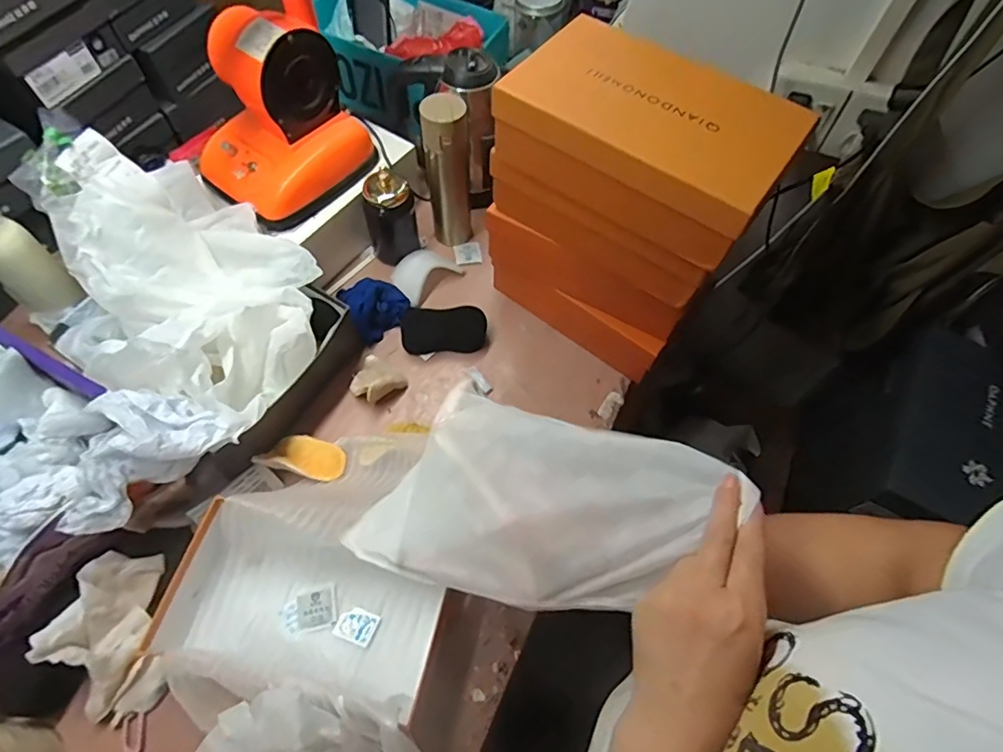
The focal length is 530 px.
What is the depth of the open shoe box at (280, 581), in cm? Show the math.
Endpoints: (164, 598), (414, 706)
Real size ≈ 30.3 cm
Apparent size = sqrt((414 - 164)^2 + (706 - 598)^2) = 272 px
Distance = focal length * real size / apparent size = 530 * 30.3 / 272 = 59.0 cm
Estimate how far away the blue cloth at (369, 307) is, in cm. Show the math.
Endpoints: (342, 289), (376, 343)
Real size ≈ 9.8 cm
Apparent size = sqrt((376 - 342)^2 + (343 - 289)^2) = 64 px
Distance = focal length * real size / apparent size = 530 * 9.8 / 64 = 81.2 cm
